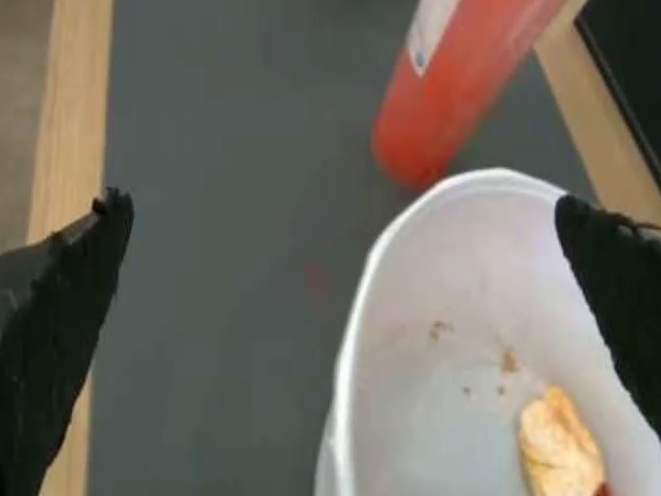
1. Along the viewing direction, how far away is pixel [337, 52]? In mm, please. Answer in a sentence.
The distance from the camera to pixel [337, 52] is 388 mm.
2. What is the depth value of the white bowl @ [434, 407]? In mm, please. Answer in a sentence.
The z-distance from the camera to the white bowl @ [434, 407] is 306 mm.
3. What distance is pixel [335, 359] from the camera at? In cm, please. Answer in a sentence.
From where the picture was taken, pixel [335, 359] is about 29.6 cm away.
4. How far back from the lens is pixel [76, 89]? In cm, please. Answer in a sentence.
The depth of pixel [76, 89] is 30.7 cm.
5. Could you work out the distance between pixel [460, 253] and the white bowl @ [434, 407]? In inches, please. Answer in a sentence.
As the crow flies, pixel [460, 253] to the white bowl @ [434, 407] is 2.7 in.
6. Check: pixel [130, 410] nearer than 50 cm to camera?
Yes.
